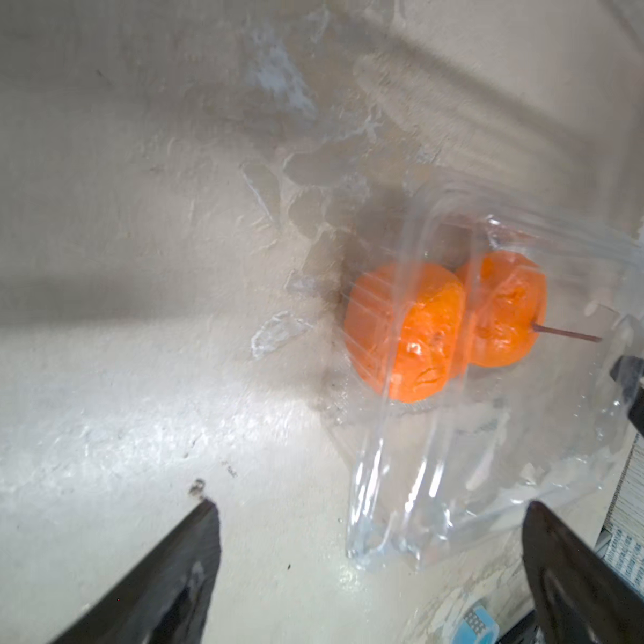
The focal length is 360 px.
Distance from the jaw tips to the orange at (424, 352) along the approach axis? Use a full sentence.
Looking down the gripper's axis, the fingertips are behind the orange at (424, 352) by 2.3 in.
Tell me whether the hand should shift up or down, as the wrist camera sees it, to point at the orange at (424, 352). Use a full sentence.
In the wrist camera frame, the gripper points at the orange at (424, 352) by going up.
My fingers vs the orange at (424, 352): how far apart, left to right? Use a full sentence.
The TCP must translate sideways to align with the orange at (424, 352), by 0.8 in right.
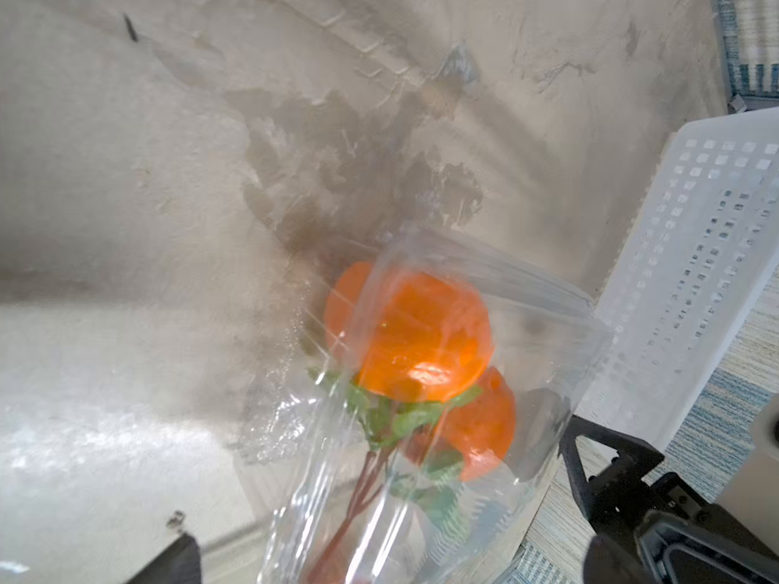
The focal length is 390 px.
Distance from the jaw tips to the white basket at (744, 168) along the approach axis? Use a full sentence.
Looking down the gripper's axis, the fingertips are behind the white basket by 10.2 in.
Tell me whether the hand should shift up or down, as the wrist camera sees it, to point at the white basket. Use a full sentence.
In the wrist camera frame, the gripper points at the white basket by going up.
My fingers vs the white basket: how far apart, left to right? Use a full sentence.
The TCP must translate sideways to align with the white basket, by 10.7 in right.
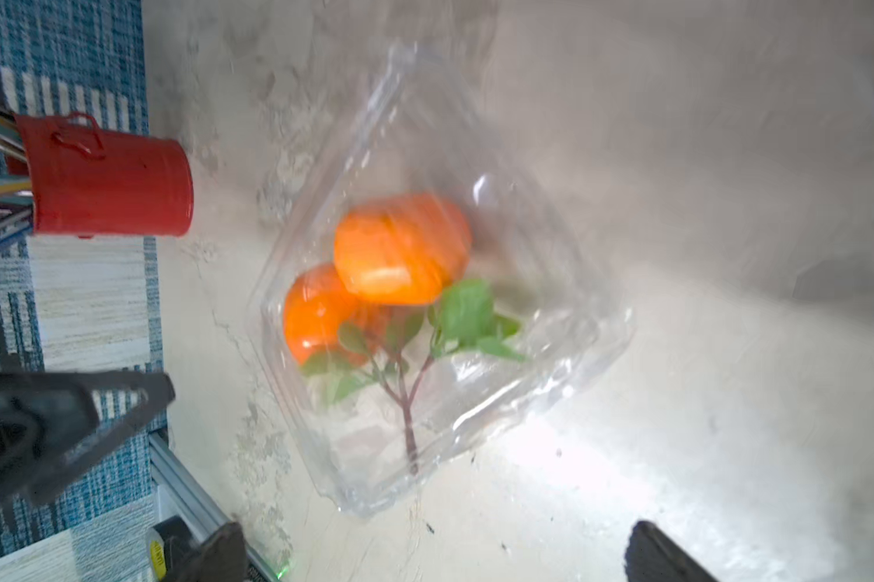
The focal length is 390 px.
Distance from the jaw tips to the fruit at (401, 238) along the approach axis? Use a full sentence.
Looking down the gripper's axis, the fingertips are behind the fruit at (401, 238) by 4.5 in.
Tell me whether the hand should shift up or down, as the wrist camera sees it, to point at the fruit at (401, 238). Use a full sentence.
In the wrist camera frame, the gripper points at the fruit at (401, 238) by going up.
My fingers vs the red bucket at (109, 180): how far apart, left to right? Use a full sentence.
The TCP must translate sideways to align with the red bucket, by 11.4 in left.
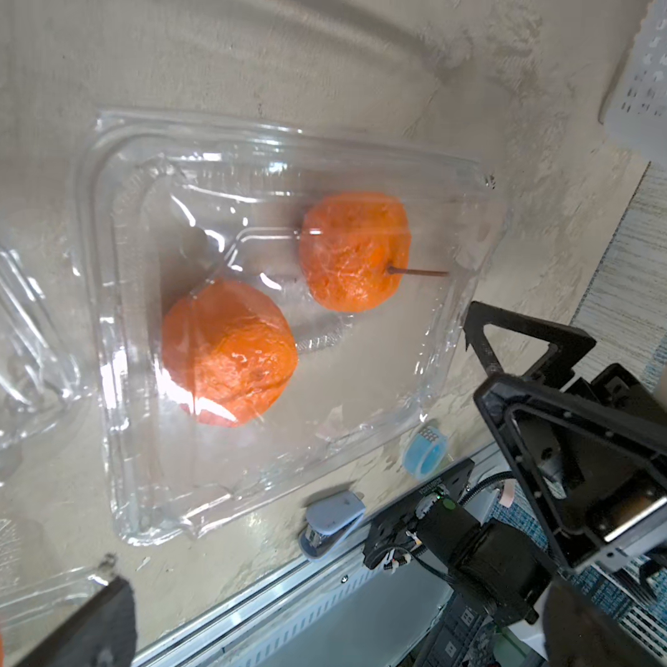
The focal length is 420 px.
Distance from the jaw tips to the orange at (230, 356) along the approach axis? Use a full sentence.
Looking down the gripper's axis, the fingertips are behind the orange at (230, 356) by 3.2 in.
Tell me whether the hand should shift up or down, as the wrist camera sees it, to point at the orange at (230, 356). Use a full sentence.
In the wrist camera frame, the gripper points at the orange at (230, 356) by going up.
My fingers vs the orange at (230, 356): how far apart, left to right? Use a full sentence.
The TCP must translate sideways to align with the orange at (230, 356), by 1.7 in left.
